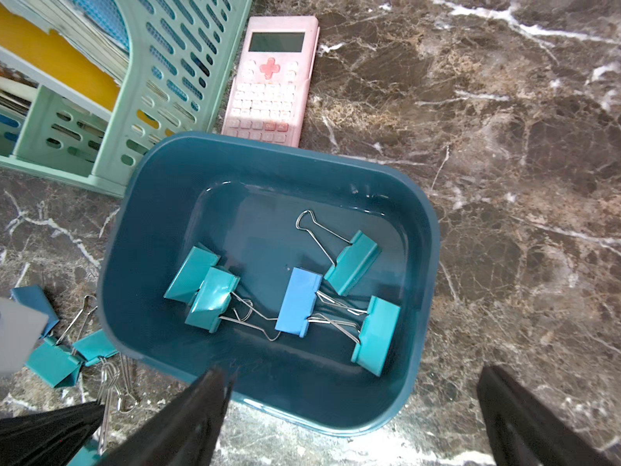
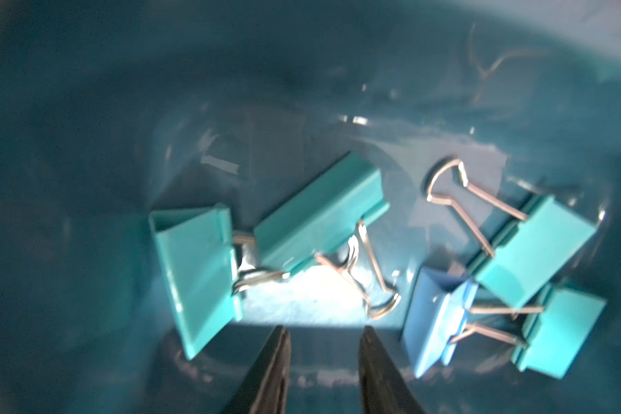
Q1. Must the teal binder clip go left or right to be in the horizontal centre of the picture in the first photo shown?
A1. Right.

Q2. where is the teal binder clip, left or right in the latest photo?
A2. Right.

